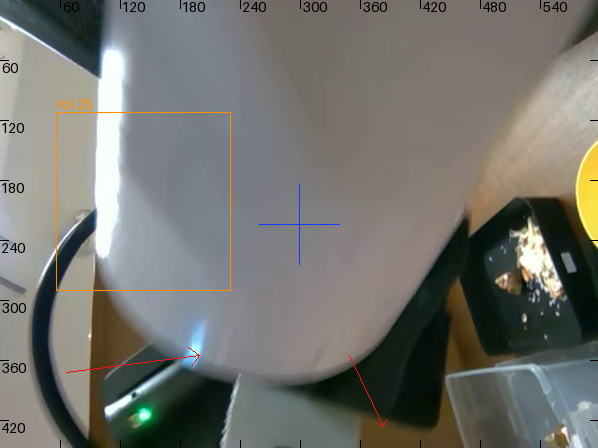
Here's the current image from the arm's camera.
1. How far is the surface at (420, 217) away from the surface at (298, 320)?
2.8 cm
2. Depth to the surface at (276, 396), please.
14.5 cm
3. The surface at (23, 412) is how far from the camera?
240.7 cm
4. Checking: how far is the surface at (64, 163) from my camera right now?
294.8 cm
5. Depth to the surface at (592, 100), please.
39.9 cm
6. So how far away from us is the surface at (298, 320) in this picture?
7.2 cm
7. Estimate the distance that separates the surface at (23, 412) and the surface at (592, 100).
304.1 cm
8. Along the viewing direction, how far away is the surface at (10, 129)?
297.7 cm
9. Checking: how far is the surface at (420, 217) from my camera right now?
6.3 cm
